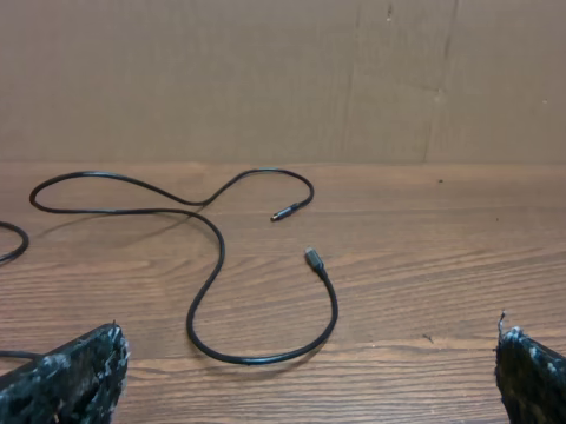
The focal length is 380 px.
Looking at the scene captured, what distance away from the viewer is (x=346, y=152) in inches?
24.64

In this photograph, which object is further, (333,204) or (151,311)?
(333,204)

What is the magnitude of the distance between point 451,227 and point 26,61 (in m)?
0.601

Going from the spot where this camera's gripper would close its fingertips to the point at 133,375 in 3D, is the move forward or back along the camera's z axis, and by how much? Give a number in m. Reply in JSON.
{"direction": "forward", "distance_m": 0.190}

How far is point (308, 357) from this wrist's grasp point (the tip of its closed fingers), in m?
0.219

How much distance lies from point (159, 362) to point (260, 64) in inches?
16.62

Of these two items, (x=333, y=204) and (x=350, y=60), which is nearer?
(x=333, y=204)

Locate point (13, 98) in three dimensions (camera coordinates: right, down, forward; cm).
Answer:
(-37.2, -15.8, 56.2)

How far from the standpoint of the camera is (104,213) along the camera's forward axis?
0.479 meters

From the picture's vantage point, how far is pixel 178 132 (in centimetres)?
59.6

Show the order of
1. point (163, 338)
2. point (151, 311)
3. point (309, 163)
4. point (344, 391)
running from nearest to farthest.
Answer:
point (344, 391) < point (163, 338) < point (151, 311) < point (309, 163)

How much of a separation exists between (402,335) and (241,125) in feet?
1.319

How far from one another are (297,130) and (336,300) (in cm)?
33.1

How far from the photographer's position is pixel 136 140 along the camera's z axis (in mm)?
598

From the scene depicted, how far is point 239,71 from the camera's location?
1.835 feet

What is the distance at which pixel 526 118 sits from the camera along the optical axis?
0.617 meters

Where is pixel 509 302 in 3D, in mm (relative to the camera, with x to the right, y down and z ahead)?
(219, 87, 349)

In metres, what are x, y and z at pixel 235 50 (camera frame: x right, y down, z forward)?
(-0.066, -0.228, 0.546)

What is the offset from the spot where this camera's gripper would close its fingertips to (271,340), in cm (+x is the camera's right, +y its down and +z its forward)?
(-1.6, 7.1, 21.7)

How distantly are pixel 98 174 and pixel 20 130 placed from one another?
0.473ft

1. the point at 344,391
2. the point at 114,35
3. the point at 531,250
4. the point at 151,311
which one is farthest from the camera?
the point at 114,35

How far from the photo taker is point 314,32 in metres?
0.540

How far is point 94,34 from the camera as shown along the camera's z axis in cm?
52.9

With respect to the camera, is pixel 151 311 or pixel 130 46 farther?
pixel 130 46

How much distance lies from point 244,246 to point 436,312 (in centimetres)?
20.8

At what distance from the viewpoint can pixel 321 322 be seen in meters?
0.329

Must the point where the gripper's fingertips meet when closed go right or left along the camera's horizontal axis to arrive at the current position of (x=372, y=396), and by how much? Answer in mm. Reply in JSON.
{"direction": "right", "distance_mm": 56}
